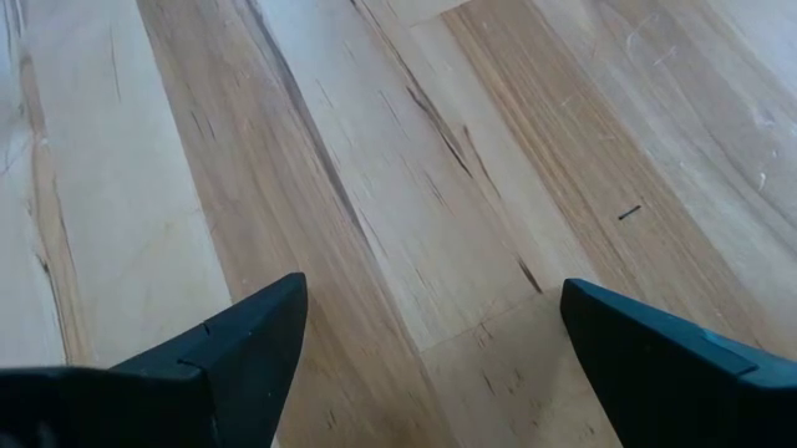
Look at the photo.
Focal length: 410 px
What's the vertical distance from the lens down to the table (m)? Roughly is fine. about 0.12 metres
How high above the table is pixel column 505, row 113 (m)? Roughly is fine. about 0.00 metres
